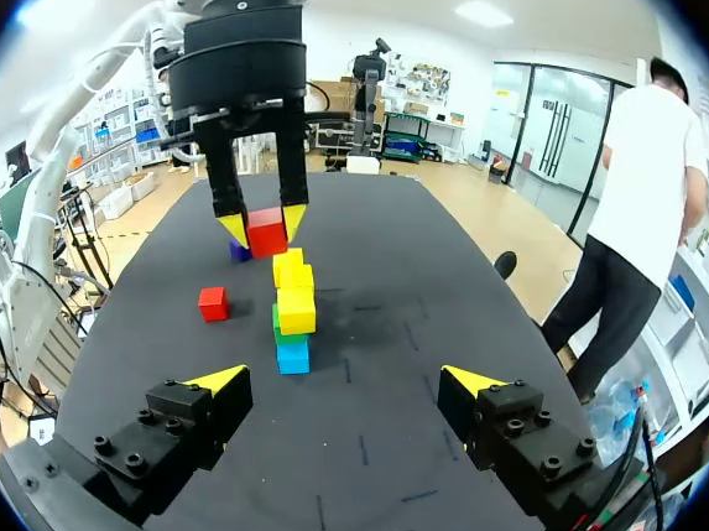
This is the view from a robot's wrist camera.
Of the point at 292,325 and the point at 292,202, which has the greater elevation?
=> the point at 292,202
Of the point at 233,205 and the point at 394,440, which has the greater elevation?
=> the point at 233,205
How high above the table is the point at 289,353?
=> 1.1 in
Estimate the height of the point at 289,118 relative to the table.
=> 8.9 in
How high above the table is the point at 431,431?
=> 0.0 in
